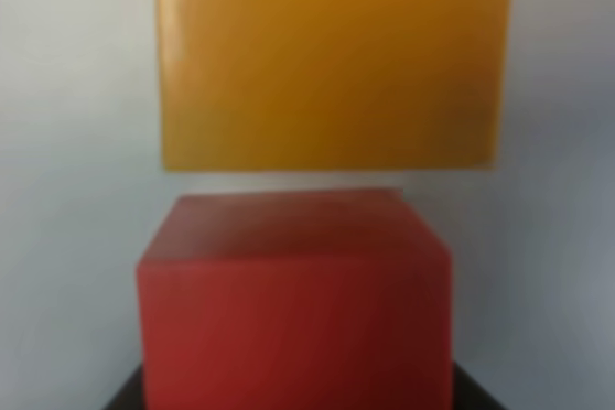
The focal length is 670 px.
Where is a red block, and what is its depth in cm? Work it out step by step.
Position in the image: (295, 308)
Edge pixels: (144, 339), (449, 336)
Size in pixels = √((449 - 144)² + (339 - 336)²) = 305 px
Physical size ≈ 4.1 cm
Depth = focal length · physical size / size in pixels = 670 · 4.1 / 305 = 9.0 cm
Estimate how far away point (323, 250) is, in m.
0.092
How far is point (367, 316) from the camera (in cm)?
9.1
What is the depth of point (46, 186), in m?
0.115
